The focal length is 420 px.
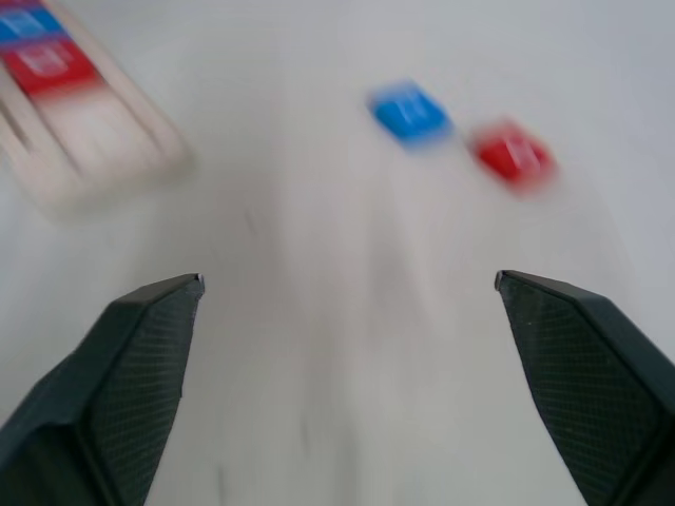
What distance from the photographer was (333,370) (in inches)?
5.88

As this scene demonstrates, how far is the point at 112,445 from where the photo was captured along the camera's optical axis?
0.061 metres

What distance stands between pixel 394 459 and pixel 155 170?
0.148 m

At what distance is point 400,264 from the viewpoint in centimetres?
18.0

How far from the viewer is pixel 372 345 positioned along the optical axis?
157 millimetres

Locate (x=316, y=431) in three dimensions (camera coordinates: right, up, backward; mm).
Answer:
(-5, -59, -138)

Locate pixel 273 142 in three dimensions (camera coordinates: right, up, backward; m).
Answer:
(-0.029, 0.055, -0.208)

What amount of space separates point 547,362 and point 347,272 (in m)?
0.100

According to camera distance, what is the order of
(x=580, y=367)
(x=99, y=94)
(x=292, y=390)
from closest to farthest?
(x=580, y=367)
(x=292, y=390)
(x=99, y=94)

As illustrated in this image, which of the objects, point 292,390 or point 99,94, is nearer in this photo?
point 292,390

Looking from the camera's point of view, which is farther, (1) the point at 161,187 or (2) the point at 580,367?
(1) the point at 161,187

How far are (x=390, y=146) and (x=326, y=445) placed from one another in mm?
150

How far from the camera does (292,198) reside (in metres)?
0.193

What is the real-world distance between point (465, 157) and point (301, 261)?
109 mm

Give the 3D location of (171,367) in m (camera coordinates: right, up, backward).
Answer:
(-0.032, -0.023, -0.082)

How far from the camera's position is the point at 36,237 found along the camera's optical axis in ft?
0.520

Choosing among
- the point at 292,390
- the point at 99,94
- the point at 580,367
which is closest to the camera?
the point at 580,367

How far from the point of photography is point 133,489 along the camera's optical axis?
0.224 ft

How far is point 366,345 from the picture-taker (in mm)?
157

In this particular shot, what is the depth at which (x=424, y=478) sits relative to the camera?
0.434 feet

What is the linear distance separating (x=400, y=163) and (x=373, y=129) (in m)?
0.027

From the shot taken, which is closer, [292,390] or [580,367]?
[580,367]
